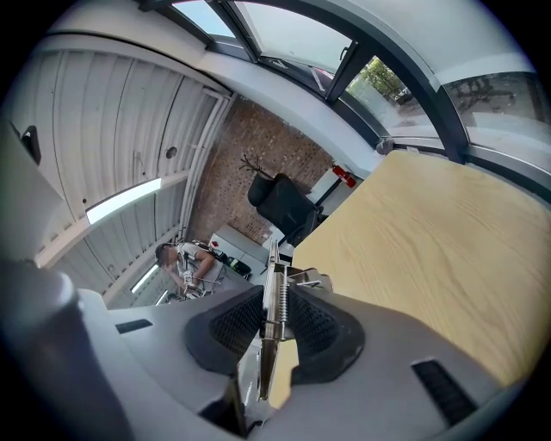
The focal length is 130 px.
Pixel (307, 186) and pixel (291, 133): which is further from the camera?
Probably pixel (307, 186).
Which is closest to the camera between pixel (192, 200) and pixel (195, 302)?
Pixel (195, 302) is nearer.
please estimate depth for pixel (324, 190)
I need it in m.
That's 2.51 m.
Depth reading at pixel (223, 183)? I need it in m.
About 2.76 m from the camera.
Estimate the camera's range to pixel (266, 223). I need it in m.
The depth is 3.12 m.
